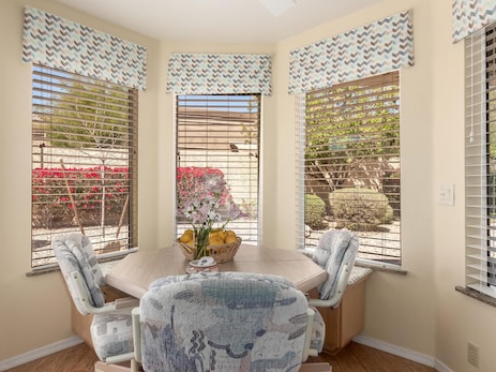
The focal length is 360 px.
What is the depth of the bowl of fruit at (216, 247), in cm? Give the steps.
Edge pixels: (177, 240), (242, 240)
True size ≈ 37.7 cm
Apparent size = 242 - 177 = 65 px
Distance = focal length · true size / apparent size = 360 · 37.7 / 65 = 208.8 cm
